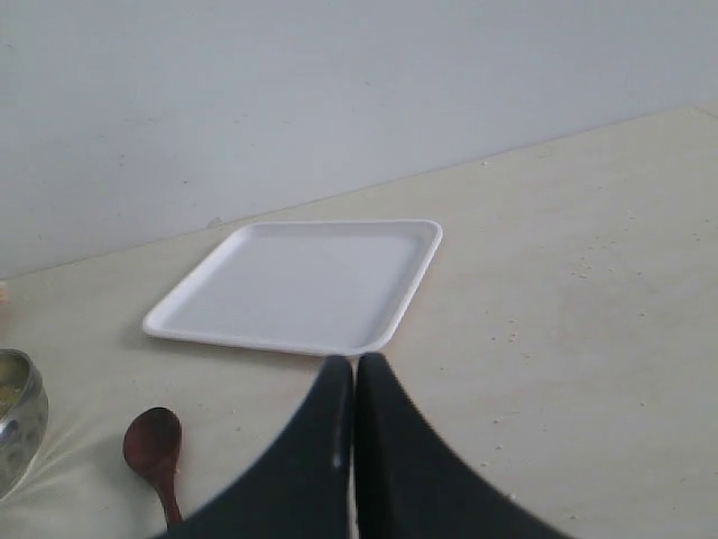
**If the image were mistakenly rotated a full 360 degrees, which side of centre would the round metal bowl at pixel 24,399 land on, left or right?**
left

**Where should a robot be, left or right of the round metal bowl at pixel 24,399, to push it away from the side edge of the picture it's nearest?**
left

